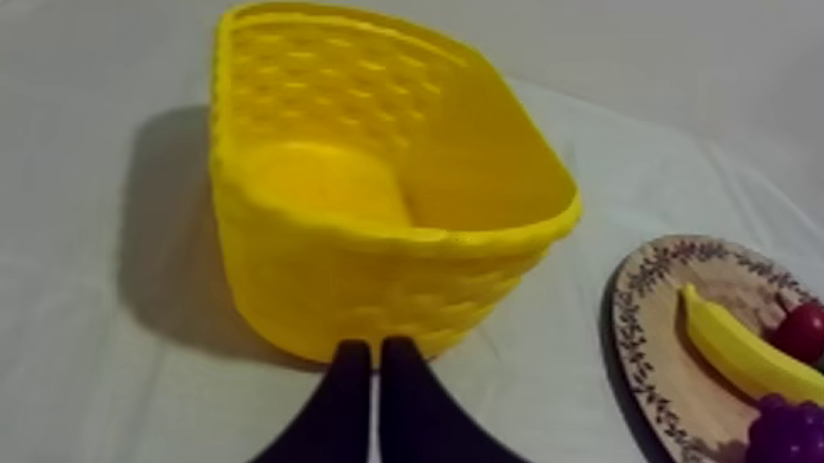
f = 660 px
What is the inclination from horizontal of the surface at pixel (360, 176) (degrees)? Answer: 6
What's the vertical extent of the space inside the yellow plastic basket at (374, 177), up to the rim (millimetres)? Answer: 112
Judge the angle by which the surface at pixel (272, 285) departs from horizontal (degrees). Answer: 80
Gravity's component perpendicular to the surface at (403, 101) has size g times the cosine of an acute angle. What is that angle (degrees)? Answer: 80
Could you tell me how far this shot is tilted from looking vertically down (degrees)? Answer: 52
